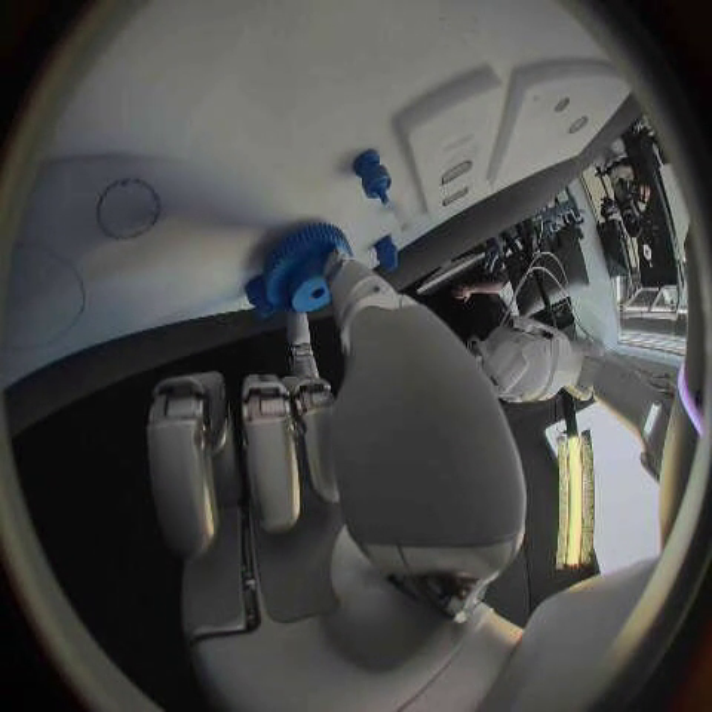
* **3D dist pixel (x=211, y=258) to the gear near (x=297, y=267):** 5.2 centimeters
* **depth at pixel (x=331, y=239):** 11.7 centimeters
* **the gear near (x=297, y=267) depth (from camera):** 12.0 centimeters
